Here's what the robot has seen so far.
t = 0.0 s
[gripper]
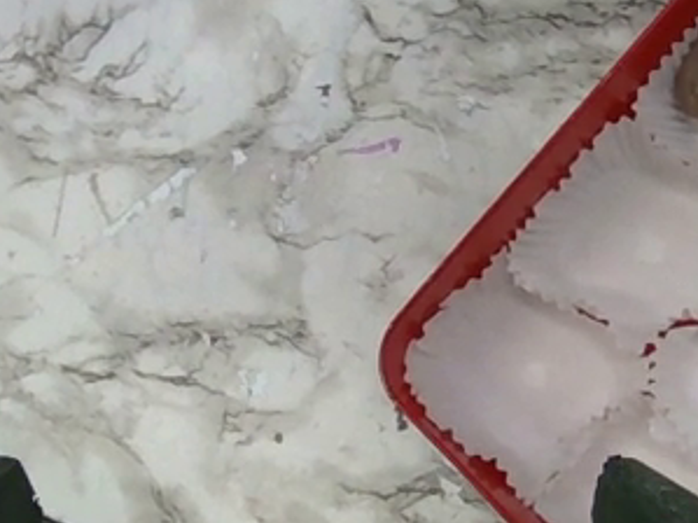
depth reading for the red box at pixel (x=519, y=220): 0.343 m
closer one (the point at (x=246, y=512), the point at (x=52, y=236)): The point at (x=246, y=512)
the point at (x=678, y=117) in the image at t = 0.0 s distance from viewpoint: 0.344 m
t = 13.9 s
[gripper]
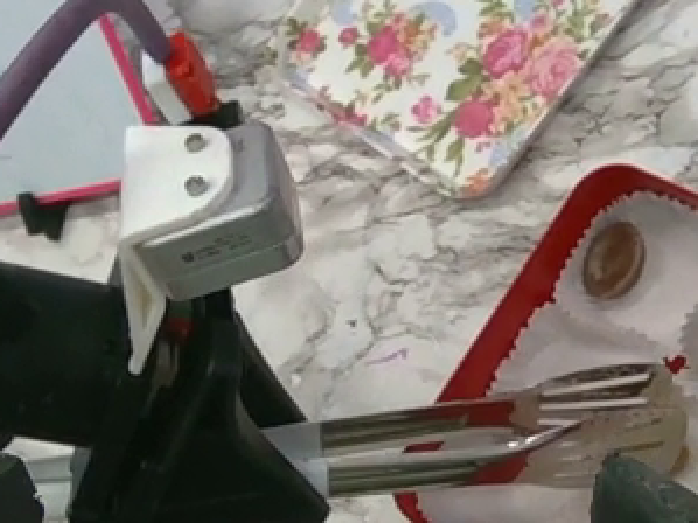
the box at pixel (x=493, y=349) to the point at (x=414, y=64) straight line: 0.214 m
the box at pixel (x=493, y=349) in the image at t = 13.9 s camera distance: 0.464 m
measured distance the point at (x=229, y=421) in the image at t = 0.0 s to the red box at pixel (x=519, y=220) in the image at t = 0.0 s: 0.151 m
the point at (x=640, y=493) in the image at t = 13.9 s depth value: 0.124 m
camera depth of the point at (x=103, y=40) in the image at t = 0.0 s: 0.475 m
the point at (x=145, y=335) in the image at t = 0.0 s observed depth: 0.439 m
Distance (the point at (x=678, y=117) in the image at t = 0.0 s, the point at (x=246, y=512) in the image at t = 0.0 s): 0.221 m
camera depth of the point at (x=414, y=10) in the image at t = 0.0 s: 0.408 m
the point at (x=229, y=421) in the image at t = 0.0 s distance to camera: 0.415 m
